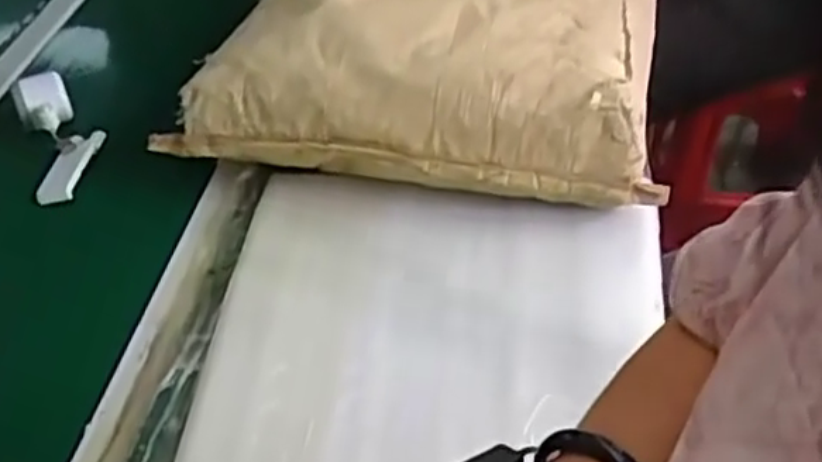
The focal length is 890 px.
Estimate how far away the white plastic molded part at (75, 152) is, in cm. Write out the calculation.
Edges: (43, 71), (72, 199)
True size ≈ 14.0 cm
Size in pixels = √((72 - 43)² + (199 - 71)²) = 131 px
Depth = focal length × true size / size in pixels = 890 × 14.0 / 131 = 95.1 cm
